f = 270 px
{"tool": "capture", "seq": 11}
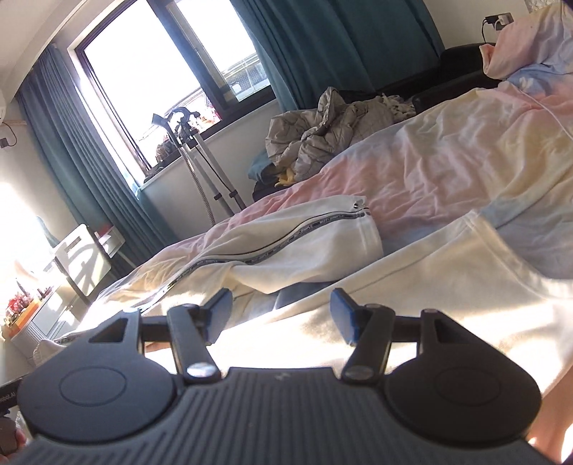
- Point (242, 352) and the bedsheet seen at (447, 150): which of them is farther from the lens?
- The bedsheet seen at (447, 150)
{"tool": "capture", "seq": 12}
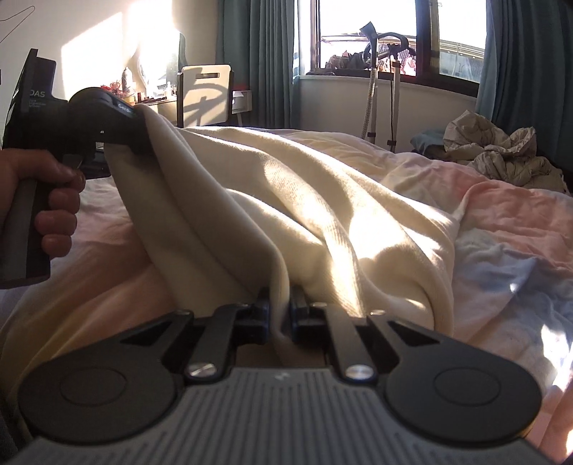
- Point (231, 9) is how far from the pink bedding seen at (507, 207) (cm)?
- Approximately 211 centimeters
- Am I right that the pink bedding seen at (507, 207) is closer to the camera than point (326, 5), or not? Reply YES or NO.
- YES
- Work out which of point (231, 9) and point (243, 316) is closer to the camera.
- Point (243, 316)
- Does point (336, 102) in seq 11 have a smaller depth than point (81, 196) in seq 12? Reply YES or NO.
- NO
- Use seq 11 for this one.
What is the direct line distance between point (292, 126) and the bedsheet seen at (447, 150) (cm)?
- Approximately 100 centimeters
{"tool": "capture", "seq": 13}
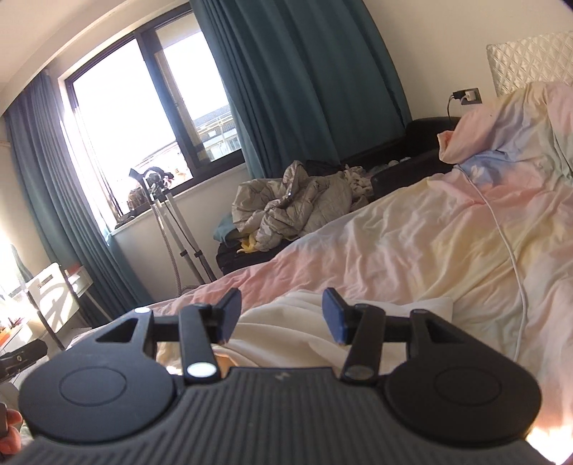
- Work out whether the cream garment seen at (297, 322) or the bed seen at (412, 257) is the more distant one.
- The bed
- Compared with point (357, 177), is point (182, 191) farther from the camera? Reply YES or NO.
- YES
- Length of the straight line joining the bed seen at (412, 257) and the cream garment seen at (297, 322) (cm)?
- Approximately 30 centimeters
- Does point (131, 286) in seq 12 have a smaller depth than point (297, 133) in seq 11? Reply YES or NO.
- YES
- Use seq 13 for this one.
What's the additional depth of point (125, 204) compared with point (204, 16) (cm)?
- Approximately 64 centimeters
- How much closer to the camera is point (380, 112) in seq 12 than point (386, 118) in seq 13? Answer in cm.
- 23 centimeters
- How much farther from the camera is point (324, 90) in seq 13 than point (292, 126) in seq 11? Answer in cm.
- 25 centimeters
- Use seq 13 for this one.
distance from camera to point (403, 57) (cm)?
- Approximately 137 centimeters
